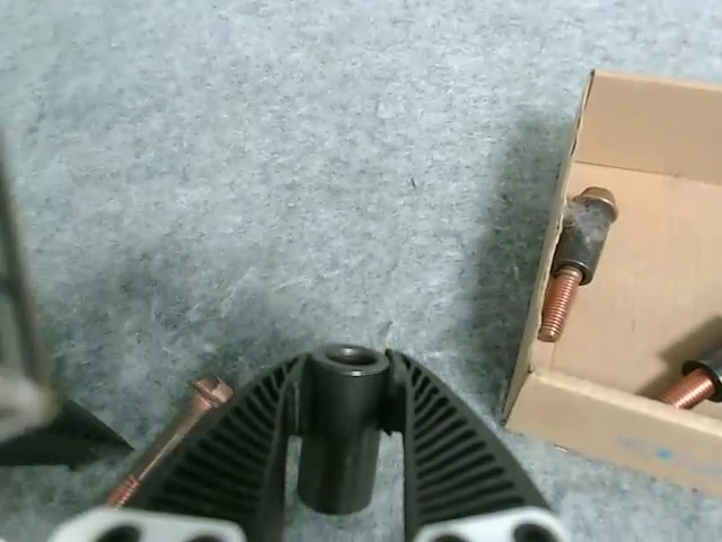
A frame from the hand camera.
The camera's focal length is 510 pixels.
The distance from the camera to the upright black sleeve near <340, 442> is 0.12m.
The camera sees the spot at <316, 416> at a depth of 0.12m.
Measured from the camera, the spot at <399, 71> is 0.31m away.
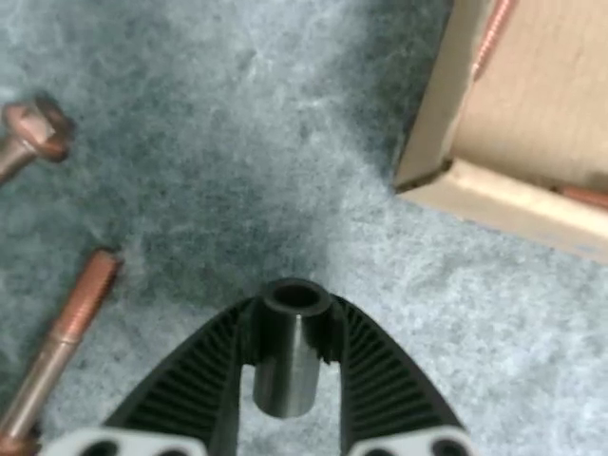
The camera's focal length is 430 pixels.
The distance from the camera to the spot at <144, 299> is 0.13m.
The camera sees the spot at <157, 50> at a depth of 0.13m.
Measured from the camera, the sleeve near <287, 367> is 0.11m away.
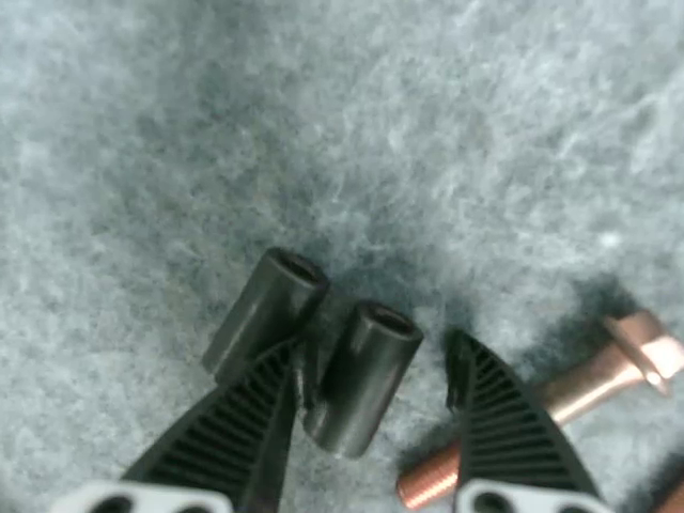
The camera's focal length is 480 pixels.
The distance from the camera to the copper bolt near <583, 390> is 0.09m.
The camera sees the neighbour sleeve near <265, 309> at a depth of 0.09m.
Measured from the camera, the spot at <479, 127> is 0.09m away.
